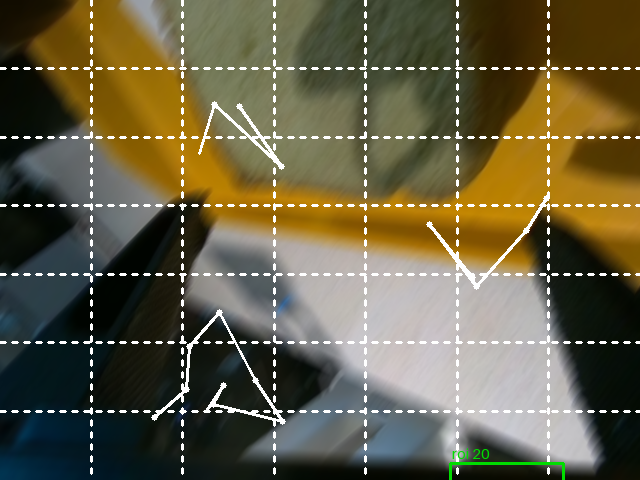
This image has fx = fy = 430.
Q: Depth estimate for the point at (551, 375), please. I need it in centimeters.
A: 20.0 centimetres
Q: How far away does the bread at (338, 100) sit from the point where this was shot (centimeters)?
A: 13.1 centimetres
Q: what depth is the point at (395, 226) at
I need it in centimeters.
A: 19.5 centimetres
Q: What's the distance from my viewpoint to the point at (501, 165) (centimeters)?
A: 14.6 centimetres
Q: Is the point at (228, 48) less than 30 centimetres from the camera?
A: yep
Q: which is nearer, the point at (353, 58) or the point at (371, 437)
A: the point at (353, 58)
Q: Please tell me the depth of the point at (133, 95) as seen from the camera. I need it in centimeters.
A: 30.5 centimetres
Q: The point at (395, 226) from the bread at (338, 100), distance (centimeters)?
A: 7.9 centimetres
